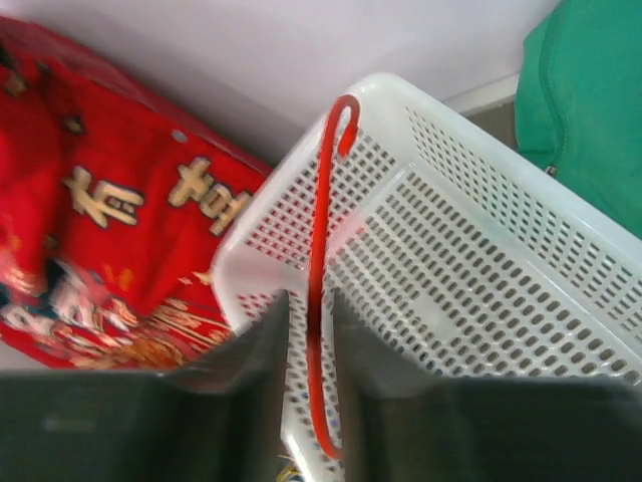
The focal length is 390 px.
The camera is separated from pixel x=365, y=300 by 16 inches.
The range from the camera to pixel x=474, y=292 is 14 inches.
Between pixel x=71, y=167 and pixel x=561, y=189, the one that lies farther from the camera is pixel x=71, y=167.
